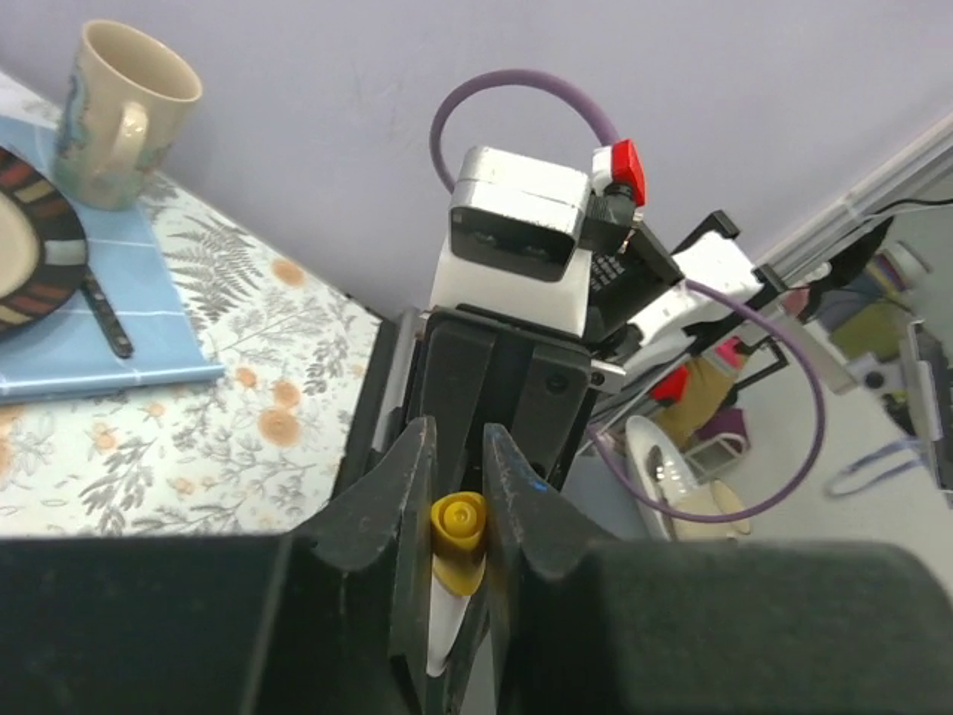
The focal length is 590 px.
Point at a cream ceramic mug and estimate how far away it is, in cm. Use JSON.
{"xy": [122, 107], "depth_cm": 45.9}
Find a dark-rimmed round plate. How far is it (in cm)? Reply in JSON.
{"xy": [45, 224], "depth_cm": 46.3}
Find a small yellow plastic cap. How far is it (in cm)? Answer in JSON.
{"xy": [459, 525], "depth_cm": 11.3}
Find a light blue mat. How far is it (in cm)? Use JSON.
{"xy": [90, 365], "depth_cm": 43.5}
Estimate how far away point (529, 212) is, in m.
0.178
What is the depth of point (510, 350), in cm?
20.8
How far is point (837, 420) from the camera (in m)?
2.405
